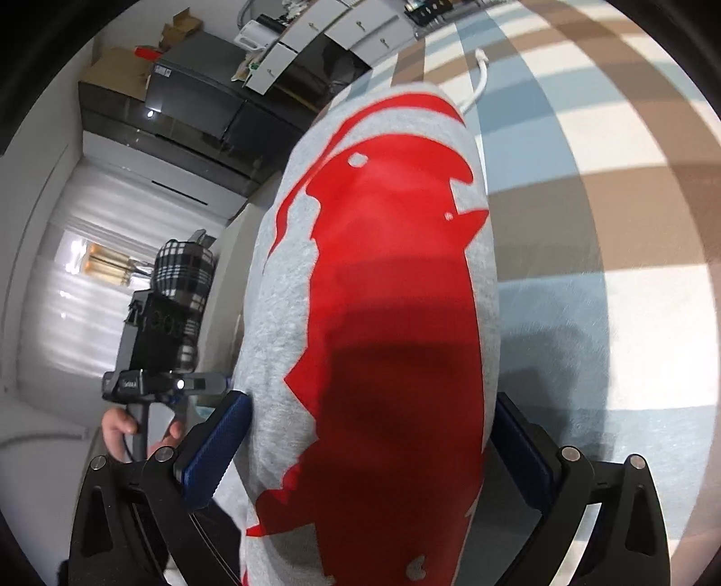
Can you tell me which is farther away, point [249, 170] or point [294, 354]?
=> point [249, 170]
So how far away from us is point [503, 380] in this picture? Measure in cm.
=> 12.5
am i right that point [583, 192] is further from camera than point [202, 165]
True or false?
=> false
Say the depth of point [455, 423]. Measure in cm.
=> 8.0
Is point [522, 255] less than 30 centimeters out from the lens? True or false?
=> true
